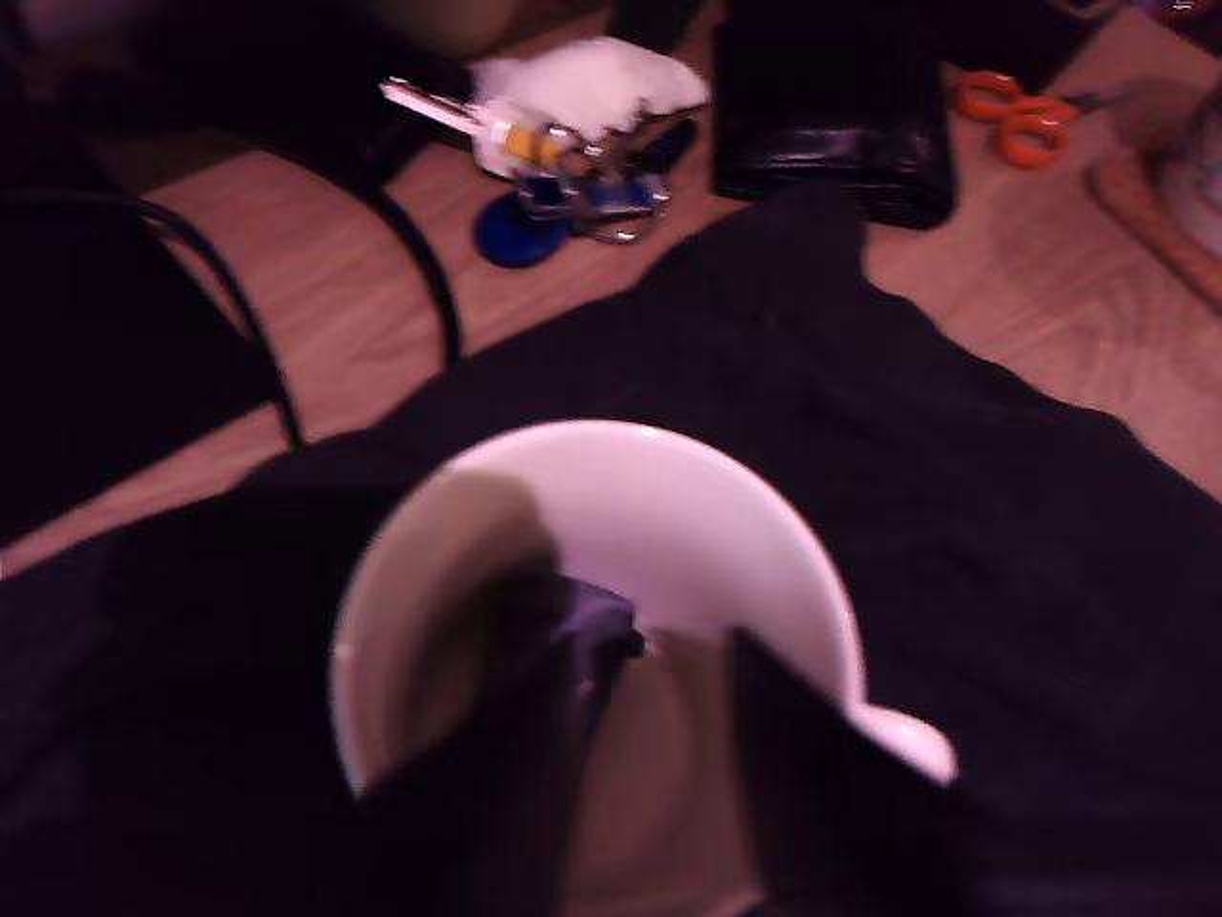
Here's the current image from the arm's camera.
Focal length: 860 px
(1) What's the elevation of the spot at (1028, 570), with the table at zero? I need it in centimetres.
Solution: 3cm.
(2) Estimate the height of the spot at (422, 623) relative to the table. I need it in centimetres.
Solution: 6cm.
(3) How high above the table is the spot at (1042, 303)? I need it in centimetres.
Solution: 0cm.
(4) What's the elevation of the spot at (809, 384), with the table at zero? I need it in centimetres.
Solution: 3cm.
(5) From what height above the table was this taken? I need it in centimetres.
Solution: 21cm.
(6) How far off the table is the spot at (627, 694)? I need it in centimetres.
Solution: 2cm.
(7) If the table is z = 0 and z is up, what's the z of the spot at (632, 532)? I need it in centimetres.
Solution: 6cm.
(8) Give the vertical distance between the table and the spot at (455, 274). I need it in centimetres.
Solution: 0cm.
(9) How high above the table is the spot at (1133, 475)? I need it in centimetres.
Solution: 2cm.
